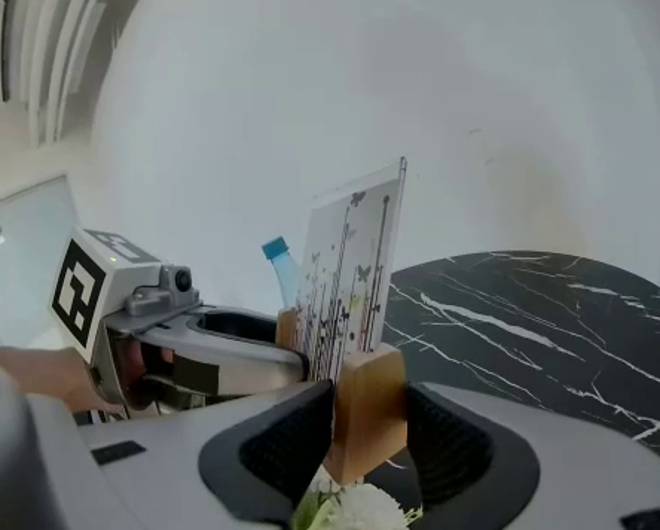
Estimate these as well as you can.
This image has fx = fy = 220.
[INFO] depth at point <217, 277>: 1.085 meters
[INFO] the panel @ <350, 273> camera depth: 0.115 meters
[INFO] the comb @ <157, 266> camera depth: not visible
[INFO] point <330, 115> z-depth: 0.524 meters
